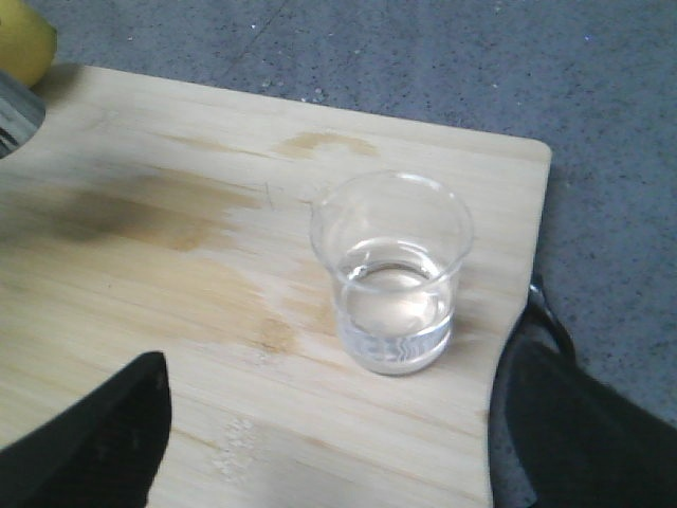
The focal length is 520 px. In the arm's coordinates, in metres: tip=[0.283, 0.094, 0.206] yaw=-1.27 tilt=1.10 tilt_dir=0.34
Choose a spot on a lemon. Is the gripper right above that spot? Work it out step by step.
Lemon: at (26, 36)
Going straight down, the gripper lands at: (366, 481)
Error right in the picture ≈ -0.177 m
Error up in the picture ≈ 0.237 m
Picture right, in the arm's axes = (cos(yaw), sin(yaw)) = (cos(-1.27), sin(-1.27)) = (0.296, -0.955)
Picture up, in the arm's axes = (-sin(yaw), cos(yaw)) = (0.955, 0.296)
Move = error right × picture right + error up × picture up = -0.177 × (0.296, -0.955) + 0.237 × (0.955, 0.296) = (0.174, 0.239) m
New position = tip + move = (0.283, 0.094) + (0.174, 0.239) = (0.457, 0.333) m
Length of the move = √(0.174² + 0.239²) = 0.296 m
Lined up (within 0.02 m)? 0.296 ≥ 0.02, so no
